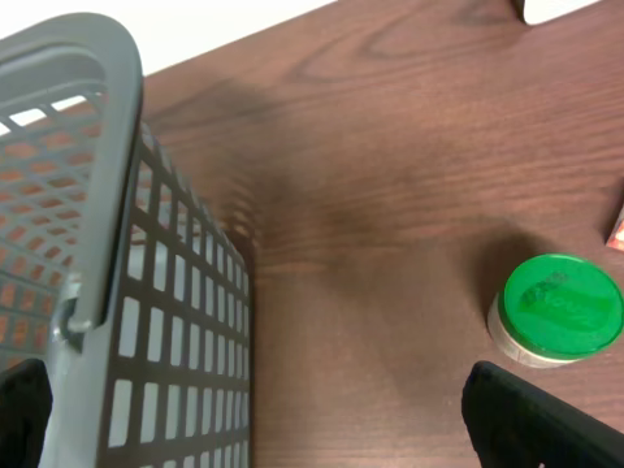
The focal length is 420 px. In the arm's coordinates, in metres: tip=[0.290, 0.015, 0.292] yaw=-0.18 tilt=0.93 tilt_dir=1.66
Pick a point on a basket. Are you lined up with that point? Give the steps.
Basket: pixel (37, 246)
Where the gripper would land, going straight down: (374, 413)
Offset right in the image: about -0.314 m
Offset up in the image: about 0.156 m
Image right, in the arm's axes = (cos(yaw), sin(yaw)) = (cos(-0.18), sin(-0.18)) = (0.984, -0.179)
Image up, in the arm's axes = (-sin(yaw), cos(yaw)) = (0.179, 0.984)
Move = offset right * image right + offset up * image up = -0.314 * (0.984, -0.179) + 0.156 * (0.179, 0.984) = (-0.281, 0.210) m
Target = tip + move = (0.290, 0.015) + (-0.281, 0.210) = (0.009, 0.225) m
Distance to move = sqrt((-0.281)^2 + 0.210^2) = 0.351 m
Lined up (within 0.02 m)? 0.351 >= 0.02, so no
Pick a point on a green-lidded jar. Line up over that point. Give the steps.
Green-lidded jar: pixel (559, 311)
Where the gripper would land, going straight down: (374, 413)
Offset right in the image: about 0.128 m
Offset up in the image: about 0.057 m
Image right, in the arm's axes = (cos(yaw), sin(yaw)) = (cos(-0.18), sin(-0.18)) = (0.984, -0.179)
Image up, in the arm's axes = (-sin(yaw), cos(yaw)) = (0.179, 0.984)
Move = offset right * image right + offset up * image up = 0.128 * (0.984, -0.179) + 0.057 * (0.179, 0.984) = (0.136, 0.033) m
Target = tip + move = (0.290, 0.015) + (0.136, 0.033) = (0.426, 0.048) m
Distance to move = sqrt(0.136^2 + 0.033^2) = 0.140 m
Lined up to begin with (within 0.02 m)? 0.140 >= 0.02, so no
